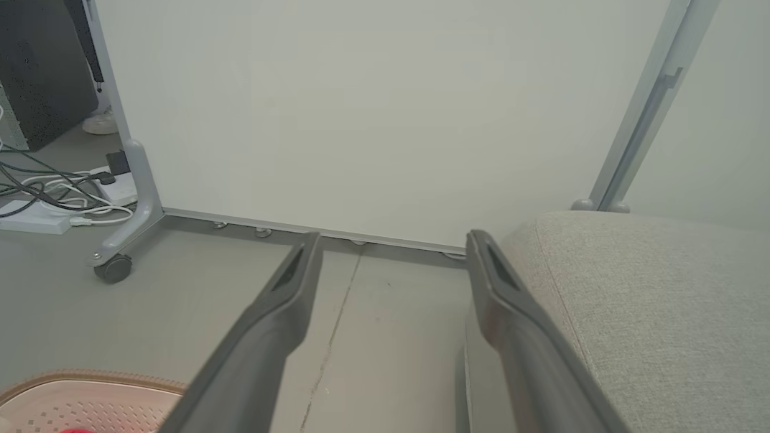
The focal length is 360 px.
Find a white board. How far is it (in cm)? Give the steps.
Location: (378, 72)
Endpoints: (117, 84), (635, 84)
Apparent size = 635 - 117 = 518 px
Physical size ≈ 92.4 cm
Depth = focal length * physical size / apparent size = 360 * 92.4 / 518 = 64.2 cm
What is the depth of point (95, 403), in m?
0.393
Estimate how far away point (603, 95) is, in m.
0.601
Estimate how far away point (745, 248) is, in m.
0.354
